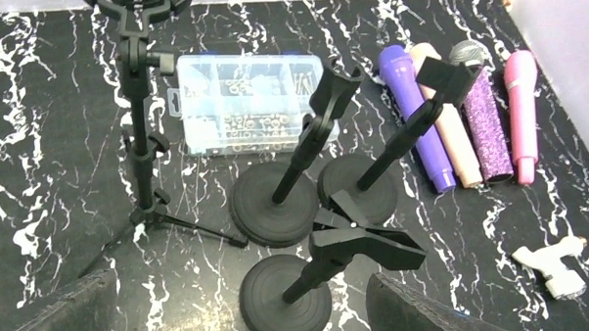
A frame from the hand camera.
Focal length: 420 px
In the direction the fingers point, how far is the black clip stand at column 273, row 201 ahead of the jaws, in millimetres?
Answer:
281 millimeters
The black clip stand at column 273, row 201 is on the left or the right of the end effector?
Answer:
Right
